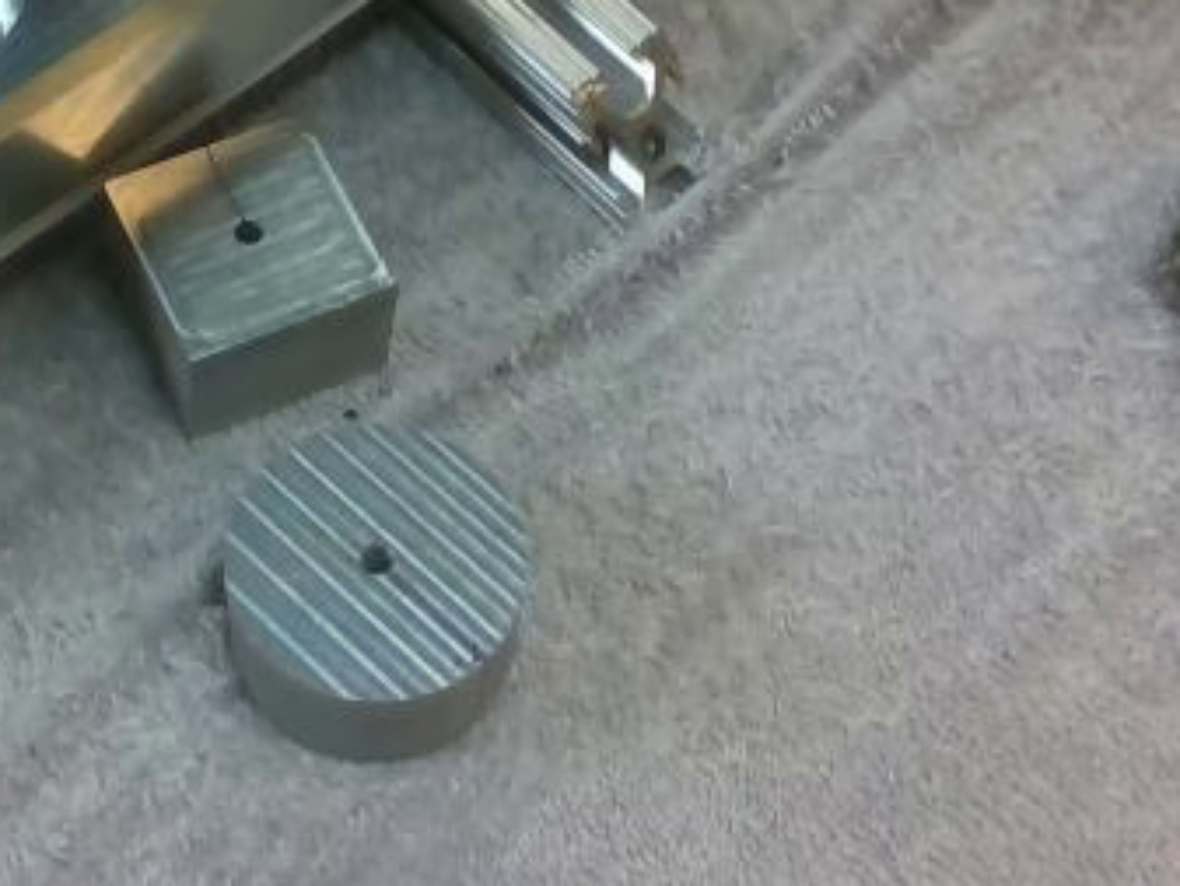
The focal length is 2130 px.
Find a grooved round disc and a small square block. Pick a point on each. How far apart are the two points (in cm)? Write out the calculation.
Grooved round disc: pixel (376, 576), depth ≈ 34.0 cm
Small square block: pixel (246, 278), depth ≈ 36.4 cm
Gap in the image plane ≈ 5.4 cm
Depth gap = 36.4 − 34.0 = 2.4 cm
Distance = √(gap in the image plane² + depth gap²) = √(5.4² + 2.4²) = 5.9 cm
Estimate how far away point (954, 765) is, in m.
0.36
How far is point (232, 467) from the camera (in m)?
0.38
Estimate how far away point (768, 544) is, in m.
0.37
